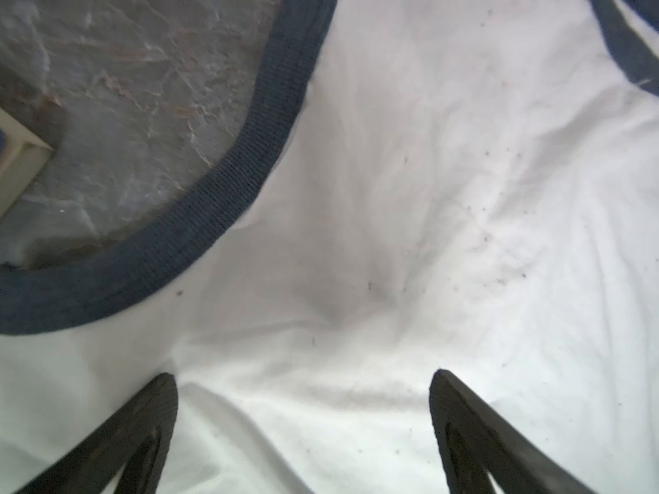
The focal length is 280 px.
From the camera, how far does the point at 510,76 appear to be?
126 millimetres

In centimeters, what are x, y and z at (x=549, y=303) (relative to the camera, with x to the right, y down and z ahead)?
(11.5, 2.7, 15.9)

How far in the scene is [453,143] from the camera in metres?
0.123

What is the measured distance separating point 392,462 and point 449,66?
174 mm

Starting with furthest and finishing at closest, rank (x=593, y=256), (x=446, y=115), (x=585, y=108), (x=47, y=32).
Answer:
1. (x=593, y=256)
2. (x=585, y=108)
3. (x=446, y=115)
4. (x=47, y=32)

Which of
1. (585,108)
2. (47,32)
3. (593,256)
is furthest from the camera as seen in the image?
(593,256)

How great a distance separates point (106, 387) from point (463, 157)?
0.166 metres

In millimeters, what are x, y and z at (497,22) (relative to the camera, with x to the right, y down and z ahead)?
(70, -88, 119)

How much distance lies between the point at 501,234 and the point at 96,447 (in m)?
0.164

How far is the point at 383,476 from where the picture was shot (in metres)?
0.146

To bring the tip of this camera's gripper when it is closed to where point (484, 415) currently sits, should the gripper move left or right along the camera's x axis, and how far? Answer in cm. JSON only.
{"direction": "right", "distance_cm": 4.9}

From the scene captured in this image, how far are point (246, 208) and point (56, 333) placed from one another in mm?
76

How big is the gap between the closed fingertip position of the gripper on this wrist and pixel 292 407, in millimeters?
34

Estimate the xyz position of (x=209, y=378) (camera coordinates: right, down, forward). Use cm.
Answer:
(-4.9, 4.9, 10.9)

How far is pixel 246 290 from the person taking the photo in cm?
10.7

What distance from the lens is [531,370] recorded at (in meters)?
0.164

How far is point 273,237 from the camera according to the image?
10.7cm

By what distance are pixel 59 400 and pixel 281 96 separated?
0.129 m

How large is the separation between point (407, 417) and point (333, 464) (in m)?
0.041

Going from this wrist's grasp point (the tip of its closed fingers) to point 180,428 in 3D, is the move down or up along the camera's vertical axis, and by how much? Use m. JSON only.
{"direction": "down", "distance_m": 0.021}

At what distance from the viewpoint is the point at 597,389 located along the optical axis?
18.8 cm

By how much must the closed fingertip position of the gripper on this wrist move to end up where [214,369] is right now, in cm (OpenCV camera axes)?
(-3.7, -0.1, 1.3)

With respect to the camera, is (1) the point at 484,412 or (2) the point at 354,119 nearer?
(1) the point at 484,412

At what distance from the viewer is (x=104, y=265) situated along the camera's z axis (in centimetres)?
8.9

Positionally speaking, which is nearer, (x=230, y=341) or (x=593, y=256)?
(x=230, y=341)

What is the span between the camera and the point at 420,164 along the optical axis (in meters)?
0.120

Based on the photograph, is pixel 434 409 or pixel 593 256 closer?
pixel 434 409
